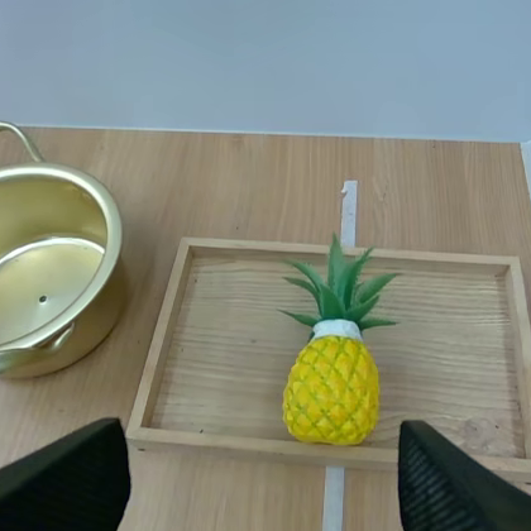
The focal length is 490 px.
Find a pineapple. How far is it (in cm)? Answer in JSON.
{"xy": [333, 384], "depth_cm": 27.6}
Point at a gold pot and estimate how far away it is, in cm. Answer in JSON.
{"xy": [18, 281], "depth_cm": 38.6}
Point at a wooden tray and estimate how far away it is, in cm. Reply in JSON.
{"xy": [457, 366], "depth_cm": 34.1}
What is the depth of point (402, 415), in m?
0.33
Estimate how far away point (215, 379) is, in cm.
34.0
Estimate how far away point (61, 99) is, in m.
0.46
